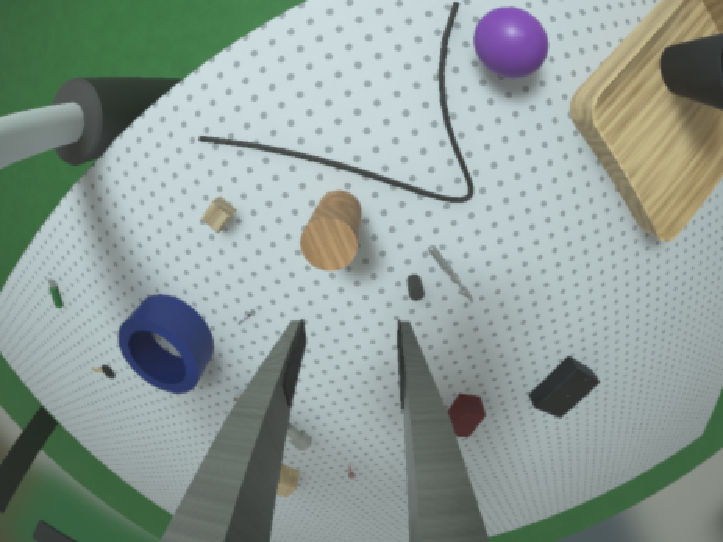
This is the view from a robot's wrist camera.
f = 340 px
the cylinder @ (333, 231) vs the cap @ (414, 288) nearer = the cylinder
distance between the cube @ (219, 214) and the block @ (466, 414) = 33.3 centimetres
distance the point at (166, 275) to the point at (453, 155) = 30.9 centimetres
lens-to-point at (252, 253) distance = 31.4 centimetres
d(the cap @ (414, 288), the cylinder @ (333, 231)) = 10.5 centimetres
the block @ (466, 414) camera depth = 36.1 centimetres
the point at (24, 277) / the ball @ (511, 42) distance = 65.2 centimetres
